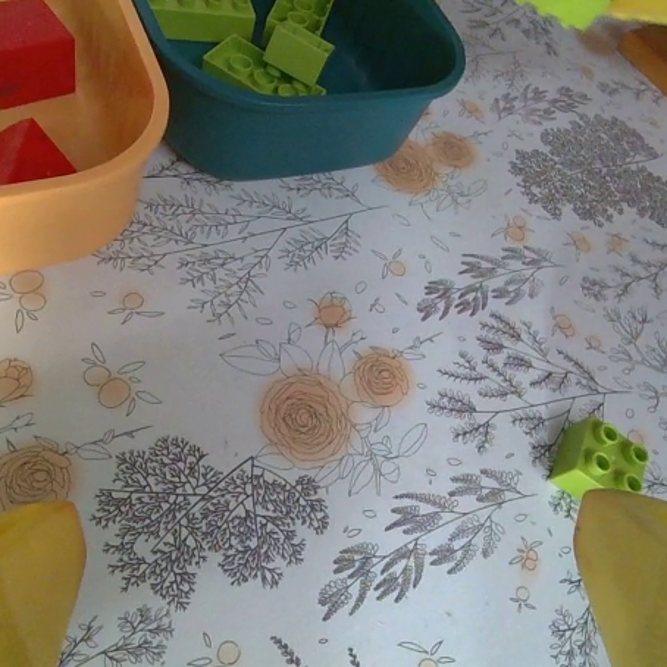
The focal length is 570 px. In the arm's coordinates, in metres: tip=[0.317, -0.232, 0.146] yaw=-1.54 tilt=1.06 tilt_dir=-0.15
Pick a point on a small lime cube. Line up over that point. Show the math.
Small lime cube: pixel (600, 456)
Where the gripper would land: (217, 611)
Error right in the image: about 0.158 m
Error up in the image: about 0.061 m
Image right, in the arm's axes = (cos(yaw), sin(yaw)) = (cos(-1.54), sin(-1.54)) = (0.031, -1.000)
Image up, in the arm's axes = (-sin(yaw), cos(yaw)) = (1.000, 0.031)
Move = error right * image right + error up * image up = 0.158 * (0.031, -1.000) + 0.061 * (1.000, 0.031) = (0.066, -0.156) m
Goal = tip + move = (0.317, -0.232) + (0.066, -0.156) = (0.383, -0.388) m
Length of the move = sqrt(0.066^2 + (-0.156)^2) = 0.169 m
Already lined up (within 0.02 m)? 0.169 >= 0.02, so no
